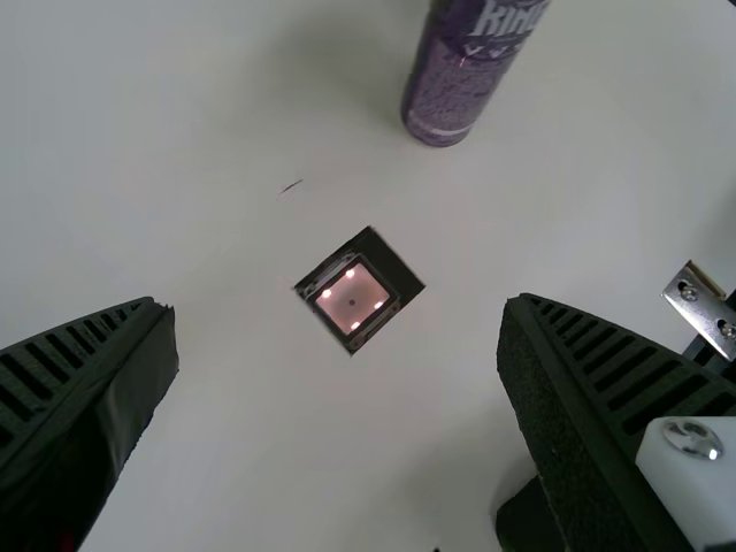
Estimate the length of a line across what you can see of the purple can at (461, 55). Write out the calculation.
True size ~ 5.3 cm
Endpoints: (423, 32), (499, 79)
Size in the image = sqrt((499 - 423)**2 + (79 - 32)**2) = 89 px
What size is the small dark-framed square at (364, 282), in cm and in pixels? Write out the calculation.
True size ~ 6.9 cm
Endpoints: (322, 321), (396, 255)
Size in the image = sqrt((396 - 322)**2 + (321 - 255)**2) = 99 px
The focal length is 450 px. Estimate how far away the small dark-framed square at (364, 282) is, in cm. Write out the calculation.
Depth = focal length * true size / size in the image = 450 * 6.9 / 99 = 31.4 cm
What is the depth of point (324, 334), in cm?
30.1
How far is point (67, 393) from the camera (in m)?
0.079
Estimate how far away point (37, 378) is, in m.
0.081
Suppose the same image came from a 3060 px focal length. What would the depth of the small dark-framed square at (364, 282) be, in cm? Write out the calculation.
Depth = focal length * true size / size in the image = 3060 * 6.9 / 99 = 213.3 cm
